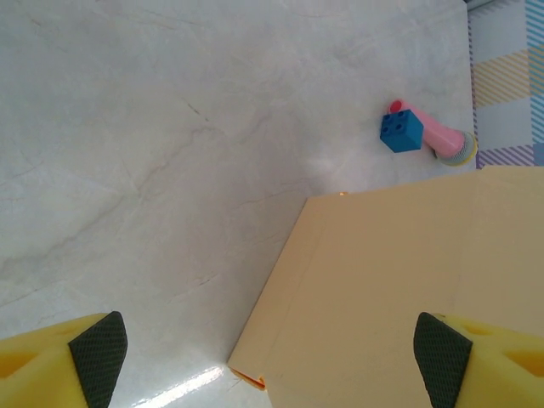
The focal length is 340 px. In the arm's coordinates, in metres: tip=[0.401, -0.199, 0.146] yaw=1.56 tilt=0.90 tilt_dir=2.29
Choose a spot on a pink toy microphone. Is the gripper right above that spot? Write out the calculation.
Pink toy microphone: pixel (454, 146)
Spot straight below the gripper: (112, 285)
Gap right in the image ≈ 0.412 m
Gap up in the image ≈ 0.142 m
Image right, in the arm's axes = (cos(yaw), sin(yaw)) = (cos(1.56), sin(1.56)) = (0.011, 1.000)
Image up, in the arm's axes = (-sin(yaw), cos(yaw)) = (-1.000, 0.011)
Move = gap right · image right + gap up · image up = 0.412 · (0.011, 1.000) + 0.142 · (-1.000, 0.011) = (-0.137, 0.414) m
Target = tip + move = (0.401, -0.199) + (-0.137, 0.414) = (0.264, 0.215) m
Distance to move = √((-0.137)² + 0.414²) = 0.436 m
Lined up (within 0.02 m)? 0.436 ≥ 0.02, so no
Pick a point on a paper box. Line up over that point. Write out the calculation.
Paper box: pixel (452, 244)
Spot straight below the gripper: (112, 285)
Gap right in the image ≈ 0.120 m
Gap up in the image ≈ 0.021 m
Image right, in the arm's axes = (cos(yaw), sin(yaw)) = (cos(1.56), sin(1.56)) = (0.011, 1.000)
Image up, in the arm's axes = (-sin(yaw), cos(yaw)) = (-1.000, 0.011)
Move = gap right · image right + gap up · image up = 0.120 · (0.011, 1.000) + 0.021 · (-1.000, 0.011) = (-0.020, 0.120) m
Target = tip + move = (0.401, -0.199) + (-0.020, 0.120) = (0.381, -0.079) m
Distance to move = √((-0.020)² + 0.120²) = 0.122 m
Lined up already (within 0.02 m)? 0.122 ≥ 0.02, so no
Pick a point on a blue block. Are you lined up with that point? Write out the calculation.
Blue block: pixel (401, 132)
Spot straight below the gripper: (112, 285)
Gap right in the image ≈ 0.284 m
Gap up in the image ≈ 0.138 m
Image right, in the arm's axes = (cos(yaw), sin(yaw)) = (cos(1.56), sin(1.56)) = (0.011, 1.000)
Image up, in the arm's axes = (-sin(yaw), cos(yaw)) = (-1.000, 0.011)
Move = gap right · image right + gap up · image up = 0.284 · (0.011, 1.000) + 0.138 · (-1.000, 0.011) = (-0.135, 0.286) m
Target = tip + move = (0.401, -0.199) + (-0.135, 0.286) = (0.266, 0.087) m
Distance to move = √((-0.135)² + 0.286²) = 0.316 m
Lined up (within 0.02 m)? 0.316 ≥ 0.02, so no
